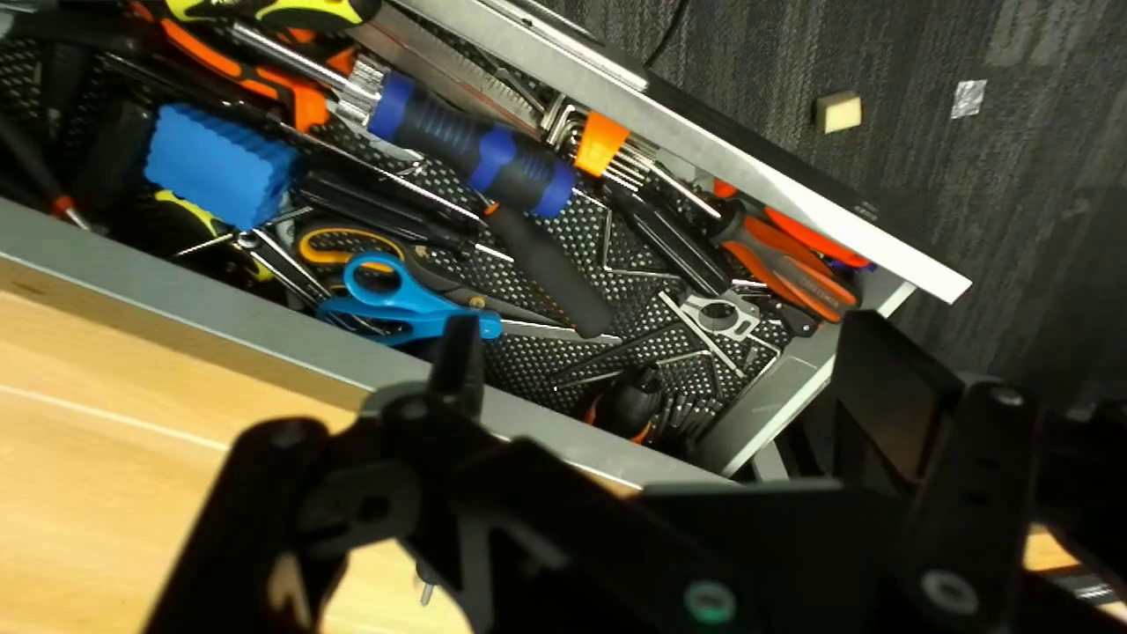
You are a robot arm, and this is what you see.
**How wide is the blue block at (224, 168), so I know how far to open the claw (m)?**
0.049 m

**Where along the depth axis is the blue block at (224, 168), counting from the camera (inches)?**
13.5 in

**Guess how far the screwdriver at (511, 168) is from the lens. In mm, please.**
343 mm

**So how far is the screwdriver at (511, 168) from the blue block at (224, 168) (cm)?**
15.3 cm

